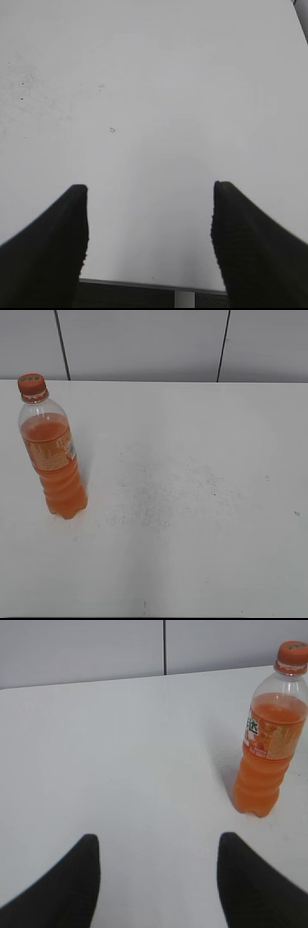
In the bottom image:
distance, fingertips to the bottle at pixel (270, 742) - 10.6 inches
